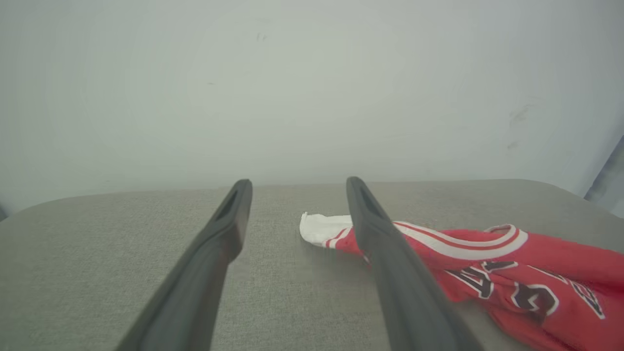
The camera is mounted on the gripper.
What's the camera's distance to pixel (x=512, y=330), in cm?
19.9cm

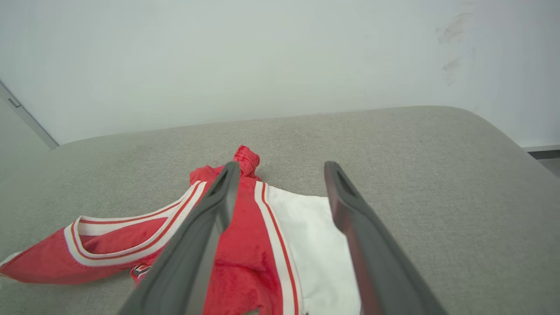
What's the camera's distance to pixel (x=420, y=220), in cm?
24.4cm

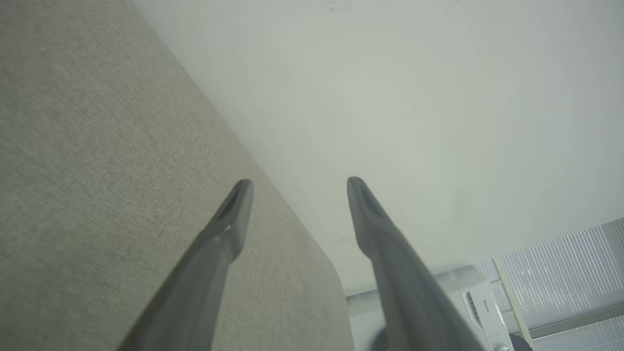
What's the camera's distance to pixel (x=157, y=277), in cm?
18.1cm

